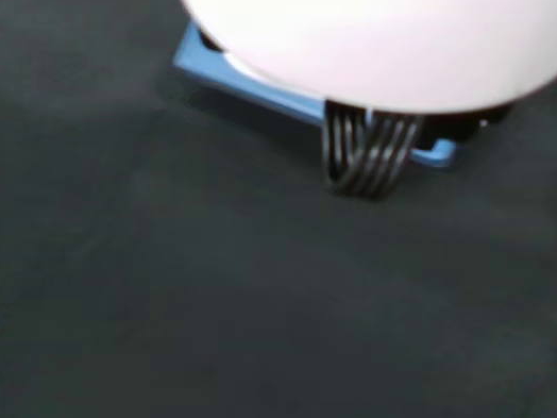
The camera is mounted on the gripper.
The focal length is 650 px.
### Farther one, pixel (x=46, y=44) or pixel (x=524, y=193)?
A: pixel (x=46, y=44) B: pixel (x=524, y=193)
A

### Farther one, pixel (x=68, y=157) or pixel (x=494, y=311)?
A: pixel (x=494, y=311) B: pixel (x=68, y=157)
B

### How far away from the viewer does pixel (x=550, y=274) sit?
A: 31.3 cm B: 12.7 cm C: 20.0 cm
A

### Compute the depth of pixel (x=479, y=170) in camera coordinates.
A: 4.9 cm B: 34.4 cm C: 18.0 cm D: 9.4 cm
B

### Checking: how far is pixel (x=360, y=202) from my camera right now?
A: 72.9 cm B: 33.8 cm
B

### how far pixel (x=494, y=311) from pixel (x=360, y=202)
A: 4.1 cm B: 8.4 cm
B

